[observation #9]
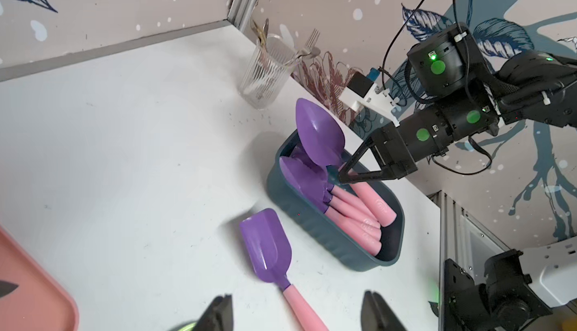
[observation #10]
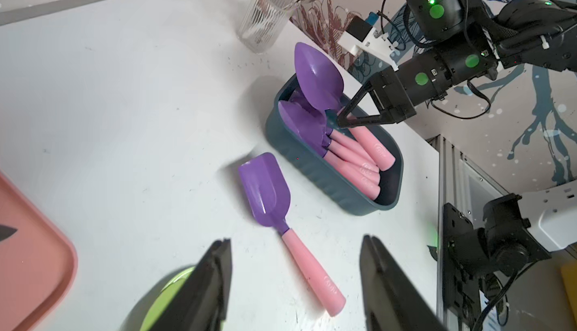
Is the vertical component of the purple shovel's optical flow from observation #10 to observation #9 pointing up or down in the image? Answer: down
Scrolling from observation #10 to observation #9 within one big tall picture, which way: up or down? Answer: up
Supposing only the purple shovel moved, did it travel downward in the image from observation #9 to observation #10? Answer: no
